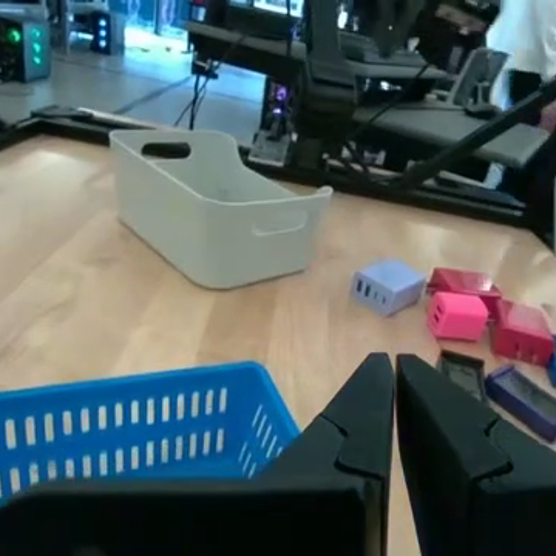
> Which way should the pink block at (x=456, y=309) slide to get farther from the centre of the photo, left or right?
Right.
> Nudging the red block at (x=521, y=331) so it sits further from the image's vertical centre line means moving it which way, right or left?
Right.
